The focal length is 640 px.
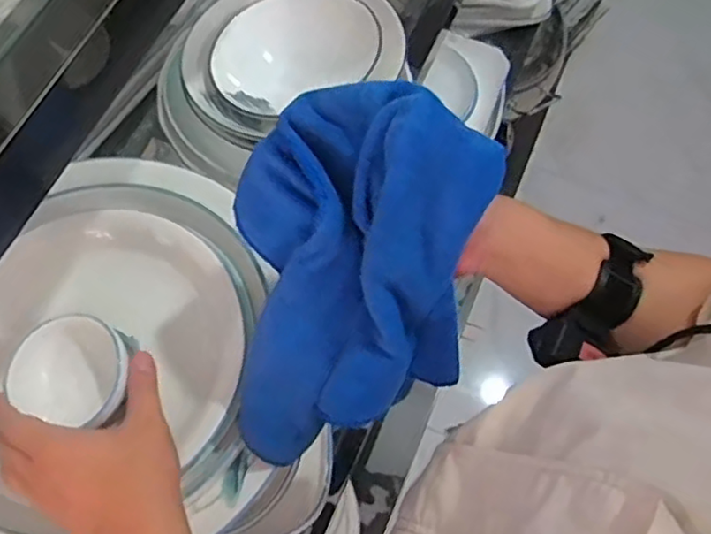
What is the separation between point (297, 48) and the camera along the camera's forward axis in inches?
26.28

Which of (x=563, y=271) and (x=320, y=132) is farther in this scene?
(x=563, y=271)

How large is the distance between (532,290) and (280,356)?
0.183 meters

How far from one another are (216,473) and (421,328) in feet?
0.692

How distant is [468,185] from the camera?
1.192 feet

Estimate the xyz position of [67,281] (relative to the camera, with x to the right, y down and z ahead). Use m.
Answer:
(-0.251, 0.013, 0.562)

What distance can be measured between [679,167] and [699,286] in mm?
1852

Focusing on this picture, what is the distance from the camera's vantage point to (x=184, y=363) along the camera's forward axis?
1.805 ft

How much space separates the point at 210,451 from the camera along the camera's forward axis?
0.524m

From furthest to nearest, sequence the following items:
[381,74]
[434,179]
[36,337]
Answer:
[381,74] > [36,337] > [434,179]

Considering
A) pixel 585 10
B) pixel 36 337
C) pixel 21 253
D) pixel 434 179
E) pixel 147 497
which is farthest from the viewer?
pixel 585 10

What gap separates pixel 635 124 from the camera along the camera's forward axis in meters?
2.114

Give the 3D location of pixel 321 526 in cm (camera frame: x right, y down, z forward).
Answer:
(-6.8, 52.9, 131.5)

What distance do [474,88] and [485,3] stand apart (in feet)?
0.633

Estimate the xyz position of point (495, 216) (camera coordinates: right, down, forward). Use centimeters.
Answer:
(9.3, -3.4, 42.9)

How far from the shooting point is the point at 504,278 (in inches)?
17.87

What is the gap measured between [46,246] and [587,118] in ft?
6.297

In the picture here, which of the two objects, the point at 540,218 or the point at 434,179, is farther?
the point at 540,218

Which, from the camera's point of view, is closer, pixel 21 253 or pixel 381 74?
pixel 21 253

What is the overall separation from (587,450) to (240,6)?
0.545 metres

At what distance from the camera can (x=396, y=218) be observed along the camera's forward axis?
1.226ft

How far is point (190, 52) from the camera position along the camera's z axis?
0.638 metres

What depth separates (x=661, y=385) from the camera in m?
0.309
